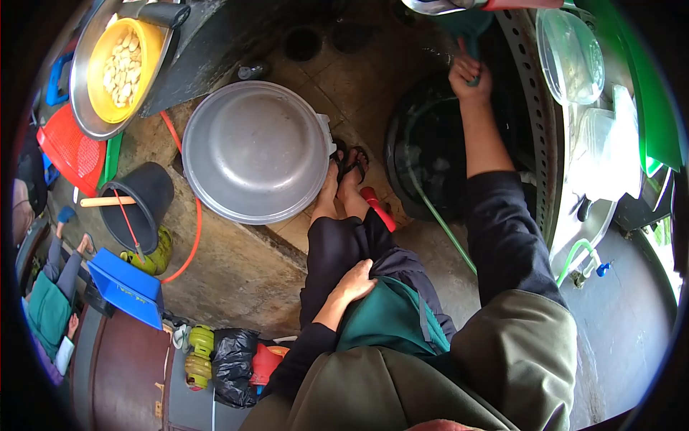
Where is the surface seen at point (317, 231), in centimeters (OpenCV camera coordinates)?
(-9.5, 2.8, 62.0)

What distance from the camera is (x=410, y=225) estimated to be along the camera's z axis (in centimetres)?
106.9

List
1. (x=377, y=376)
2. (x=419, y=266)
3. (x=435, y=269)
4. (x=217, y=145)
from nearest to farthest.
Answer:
1. (x=377, y=376)
2. (x=419, y=266)
3. (x=217, y=145)
4. (x=435, y=269)

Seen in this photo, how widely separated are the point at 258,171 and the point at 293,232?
0.381m

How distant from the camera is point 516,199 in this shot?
0.770 feet

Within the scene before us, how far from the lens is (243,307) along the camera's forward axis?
4.152ft

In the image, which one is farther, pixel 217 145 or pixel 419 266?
pixel 217 145

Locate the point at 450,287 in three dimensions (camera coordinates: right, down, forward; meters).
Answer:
(0.387, 0.256, 0.771)

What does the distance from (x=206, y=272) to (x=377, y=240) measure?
0.995m

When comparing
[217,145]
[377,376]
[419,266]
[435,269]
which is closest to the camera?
[377,376]

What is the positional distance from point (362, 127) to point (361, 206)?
31.4cm

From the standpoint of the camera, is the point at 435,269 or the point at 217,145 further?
the point at 435,269

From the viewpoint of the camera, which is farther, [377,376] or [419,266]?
[419,266]

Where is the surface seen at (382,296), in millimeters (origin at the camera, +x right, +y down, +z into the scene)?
(64, 151, 427)

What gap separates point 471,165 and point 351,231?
0.378 meters

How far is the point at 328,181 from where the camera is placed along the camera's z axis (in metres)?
0.813

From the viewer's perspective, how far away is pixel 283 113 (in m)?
0.683

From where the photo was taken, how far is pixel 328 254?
56.2 centimetres

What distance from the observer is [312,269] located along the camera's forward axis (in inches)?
22.31

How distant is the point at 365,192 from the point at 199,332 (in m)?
1.677

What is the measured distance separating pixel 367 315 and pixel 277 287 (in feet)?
2.924

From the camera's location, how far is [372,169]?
0.943 m

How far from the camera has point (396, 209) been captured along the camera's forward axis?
3.465ft
